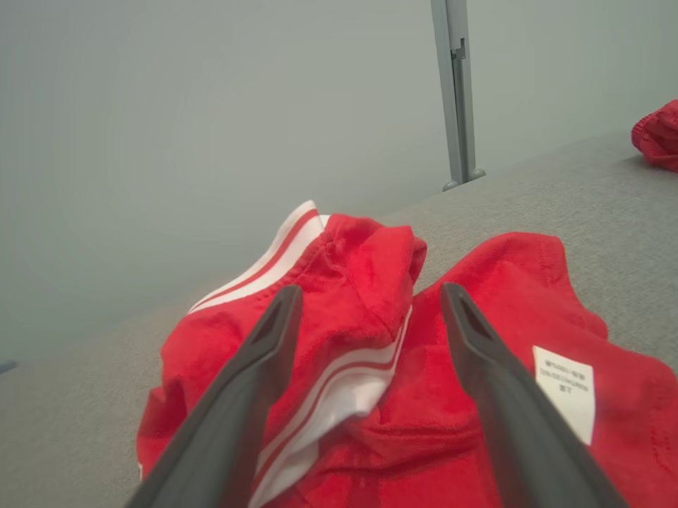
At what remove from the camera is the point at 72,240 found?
1.988 ft

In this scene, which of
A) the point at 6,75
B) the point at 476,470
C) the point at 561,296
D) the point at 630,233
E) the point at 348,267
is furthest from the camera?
the point at 6,75

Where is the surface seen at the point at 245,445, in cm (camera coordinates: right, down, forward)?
(-1.7, 3.5, 6.3)

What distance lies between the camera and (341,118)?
634 millimetres

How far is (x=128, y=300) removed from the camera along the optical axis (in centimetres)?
67.5

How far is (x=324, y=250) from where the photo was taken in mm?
137

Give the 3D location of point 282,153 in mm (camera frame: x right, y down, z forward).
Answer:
(-98, -177, 634)

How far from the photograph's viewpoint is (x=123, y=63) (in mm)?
522

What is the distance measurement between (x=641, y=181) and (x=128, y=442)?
48.2cm

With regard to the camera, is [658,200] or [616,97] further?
[616,97]

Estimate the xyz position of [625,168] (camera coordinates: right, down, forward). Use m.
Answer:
(0.310, -0.095, 0.343)

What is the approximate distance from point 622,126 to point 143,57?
1.046 metres

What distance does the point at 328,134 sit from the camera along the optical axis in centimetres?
64.0

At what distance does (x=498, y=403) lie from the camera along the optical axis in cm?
6.4

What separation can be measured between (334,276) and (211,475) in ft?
0.287

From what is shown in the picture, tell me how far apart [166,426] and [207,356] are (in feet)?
0.123

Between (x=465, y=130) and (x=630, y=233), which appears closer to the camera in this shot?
(x=630, y=233)

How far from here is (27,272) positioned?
1.995 ft

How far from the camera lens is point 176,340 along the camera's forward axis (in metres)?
0.135

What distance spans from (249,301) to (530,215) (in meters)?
0.281

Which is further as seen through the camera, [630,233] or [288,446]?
[630,233]

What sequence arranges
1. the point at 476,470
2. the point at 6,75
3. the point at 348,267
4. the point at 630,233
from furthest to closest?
the point at 6,75, the point at 630,233, the point at 348,267, the point at 476,470

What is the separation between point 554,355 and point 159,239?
2.142ft
